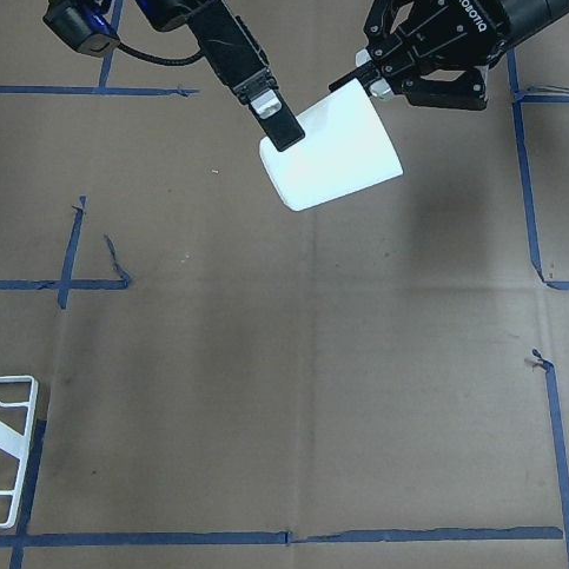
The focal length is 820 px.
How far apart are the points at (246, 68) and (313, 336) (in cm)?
39.4
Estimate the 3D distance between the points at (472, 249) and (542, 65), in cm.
26.4
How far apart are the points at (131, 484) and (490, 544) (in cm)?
33.0
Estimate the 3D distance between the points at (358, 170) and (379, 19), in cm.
11.5
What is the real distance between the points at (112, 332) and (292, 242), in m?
0.20
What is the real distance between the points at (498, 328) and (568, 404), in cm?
9.9
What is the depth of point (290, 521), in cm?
73.9
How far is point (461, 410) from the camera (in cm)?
79.8
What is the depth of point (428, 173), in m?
0.92
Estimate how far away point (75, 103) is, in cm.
94.6
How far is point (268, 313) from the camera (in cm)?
83.4
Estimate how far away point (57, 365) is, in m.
0.80
